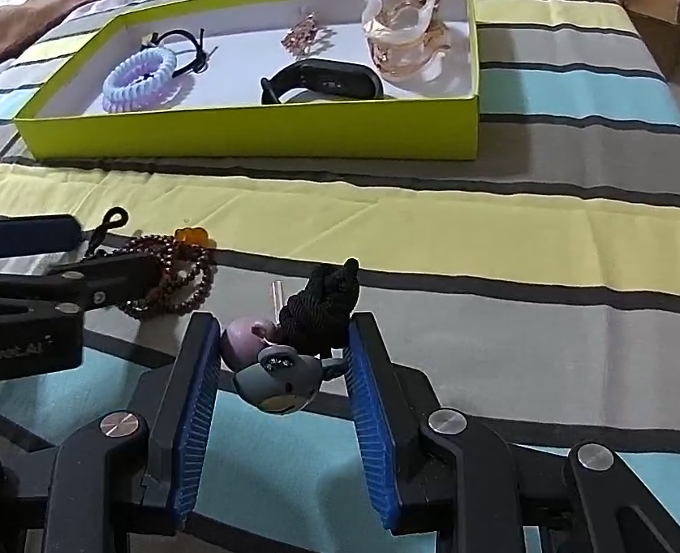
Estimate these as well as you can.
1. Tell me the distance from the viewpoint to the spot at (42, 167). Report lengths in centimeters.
27.4 cm
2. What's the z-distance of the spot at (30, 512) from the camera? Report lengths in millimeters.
64 mm
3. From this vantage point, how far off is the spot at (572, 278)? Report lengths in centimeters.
17.1 cm
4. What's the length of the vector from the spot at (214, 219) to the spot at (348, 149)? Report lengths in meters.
0.069 m
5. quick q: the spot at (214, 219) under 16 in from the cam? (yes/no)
yes
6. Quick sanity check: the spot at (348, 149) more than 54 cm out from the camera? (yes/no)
no
